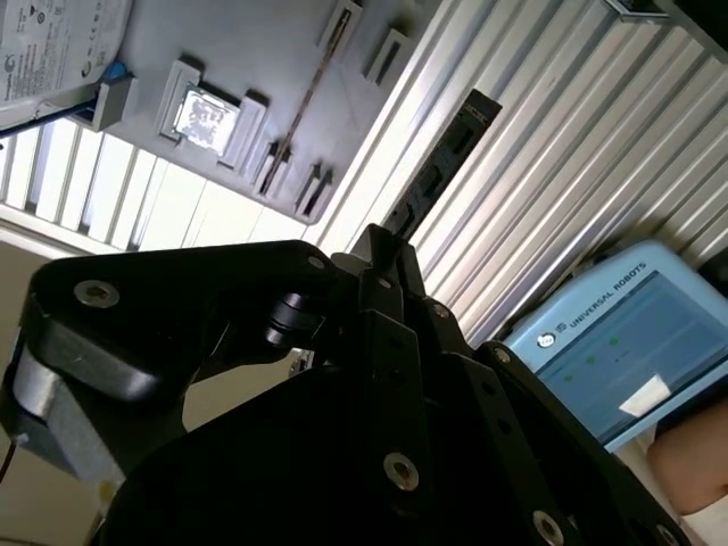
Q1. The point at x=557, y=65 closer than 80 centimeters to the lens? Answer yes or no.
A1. Yes.

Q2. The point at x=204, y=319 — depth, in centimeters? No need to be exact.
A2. About 8 centimeters.

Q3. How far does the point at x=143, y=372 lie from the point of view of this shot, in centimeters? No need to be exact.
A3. About 7 centimeters.

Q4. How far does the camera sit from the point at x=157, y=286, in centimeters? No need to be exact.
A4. About 8 centimeters.

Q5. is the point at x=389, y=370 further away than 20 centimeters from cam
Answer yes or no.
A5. No.

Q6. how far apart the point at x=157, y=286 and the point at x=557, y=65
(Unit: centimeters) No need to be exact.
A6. About 33 centimeters.

